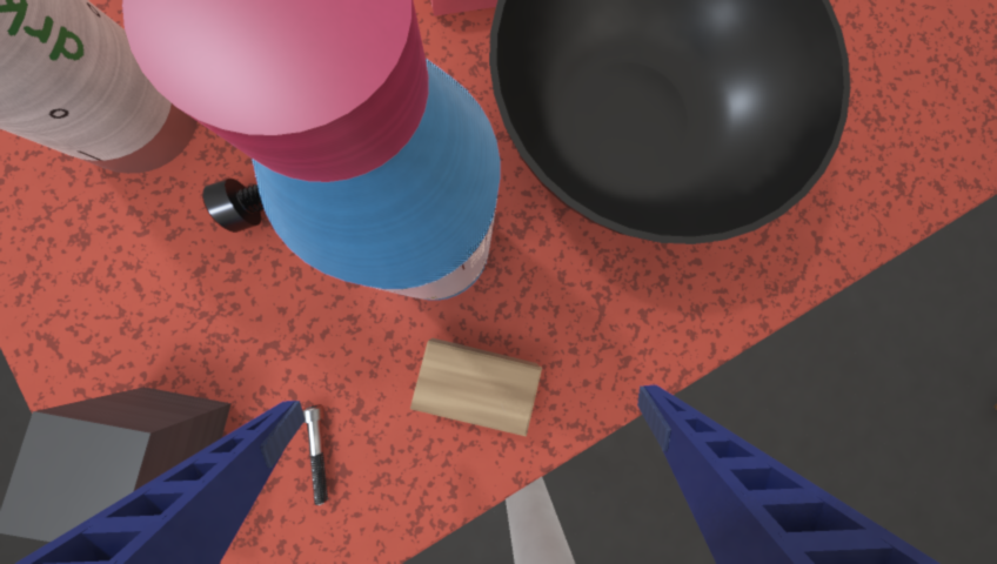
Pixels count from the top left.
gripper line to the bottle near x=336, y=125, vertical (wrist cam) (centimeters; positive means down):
-7.1
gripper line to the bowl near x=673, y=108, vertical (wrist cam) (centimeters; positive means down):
-9.0
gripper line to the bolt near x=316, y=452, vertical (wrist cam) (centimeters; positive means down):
5.9
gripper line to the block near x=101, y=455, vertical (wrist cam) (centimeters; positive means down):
3.2
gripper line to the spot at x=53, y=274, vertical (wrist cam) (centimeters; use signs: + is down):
-1.4
